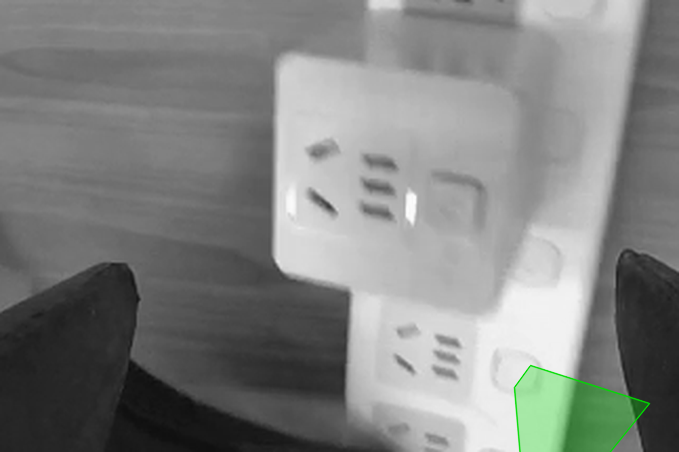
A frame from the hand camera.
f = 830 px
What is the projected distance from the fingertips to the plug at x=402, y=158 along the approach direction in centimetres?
4.1 cm
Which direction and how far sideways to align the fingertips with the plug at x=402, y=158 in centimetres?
right by 0.6 cm
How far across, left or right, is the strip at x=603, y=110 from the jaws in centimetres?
right by 6.3 cm
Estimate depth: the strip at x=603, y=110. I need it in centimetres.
23.5 cm
